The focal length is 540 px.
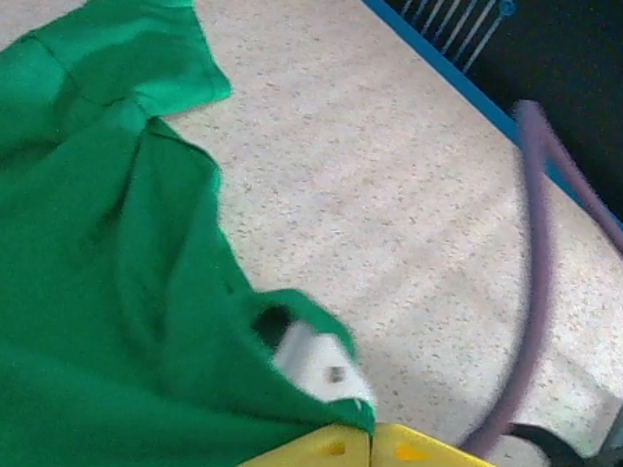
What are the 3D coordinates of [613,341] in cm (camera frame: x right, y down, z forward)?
(29.2, 10.4, 49.2)

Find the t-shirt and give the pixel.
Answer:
(43, 312)

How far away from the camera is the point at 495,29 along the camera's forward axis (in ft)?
2.025

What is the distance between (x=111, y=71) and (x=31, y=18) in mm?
109

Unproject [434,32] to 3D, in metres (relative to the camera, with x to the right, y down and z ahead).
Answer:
(0.155, -0.252, 0.676)

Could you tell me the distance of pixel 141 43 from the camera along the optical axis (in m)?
0.477

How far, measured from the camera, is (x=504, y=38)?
615 millimetres

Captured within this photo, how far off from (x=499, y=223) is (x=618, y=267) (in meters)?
0.148

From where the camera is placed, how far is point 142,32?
1.586ft

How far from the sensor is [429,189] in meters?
0.528

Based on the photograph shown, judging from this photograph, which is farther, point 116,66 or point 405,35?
point 405,35

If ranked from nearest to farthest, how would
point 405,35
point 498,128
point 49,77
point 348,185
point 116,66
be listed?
1. point 49,77
2. point 116,66
3. point 348,185
4. point 498,128
5. point 405,35

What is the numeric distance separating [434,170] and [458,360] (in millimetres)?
204

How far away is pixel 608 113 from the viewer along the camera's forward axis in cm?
57.0

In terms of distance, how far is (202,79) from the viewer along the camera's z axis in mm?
484

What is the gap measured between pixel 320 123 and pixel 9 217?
0.932ft

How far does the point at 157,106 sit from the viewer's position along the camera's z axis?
45.2cm

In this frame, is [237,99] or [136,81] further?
[237,99]
